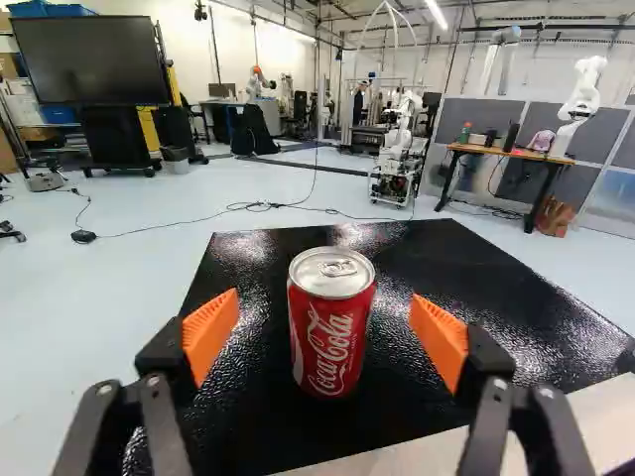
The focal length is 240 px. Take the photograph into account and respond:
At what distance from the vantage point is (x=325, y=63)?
732.4cm

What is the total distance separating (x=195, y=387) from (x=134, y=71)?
3916 millimetres

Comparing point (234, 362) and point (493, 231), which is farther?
point (493, 231)

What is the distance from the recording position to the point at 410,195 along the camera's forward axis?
2.83m

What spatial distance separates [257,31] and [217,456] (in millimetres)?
8413

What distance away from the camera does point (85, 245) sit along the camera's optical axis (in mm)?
1815

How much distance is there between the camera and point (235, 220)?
2335mm

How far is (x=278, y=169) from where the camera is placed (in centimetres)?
430.2

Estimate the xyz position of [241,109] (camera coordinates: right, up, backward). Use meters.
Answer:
(-2.022, 3.325, -5.630)

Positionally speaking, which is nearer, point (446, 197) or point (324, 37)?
point (446, 197)

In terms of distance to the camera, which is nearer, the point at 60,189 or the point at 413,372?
the point at 413,372

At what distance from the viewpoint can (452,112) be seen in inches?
108.61

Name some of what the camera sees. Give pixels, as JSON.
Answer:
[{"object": "red soda can", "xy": [331, 326]}]

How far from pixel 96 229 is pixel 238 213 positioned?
3.899 ft

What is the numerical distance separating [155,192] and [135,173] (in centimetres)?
129.3

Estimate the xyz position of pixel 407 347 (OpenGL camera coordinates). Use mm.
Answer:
(81, -99, -239)

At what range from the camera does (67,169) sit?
361.0 cm

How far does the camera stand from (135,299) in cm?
133.6
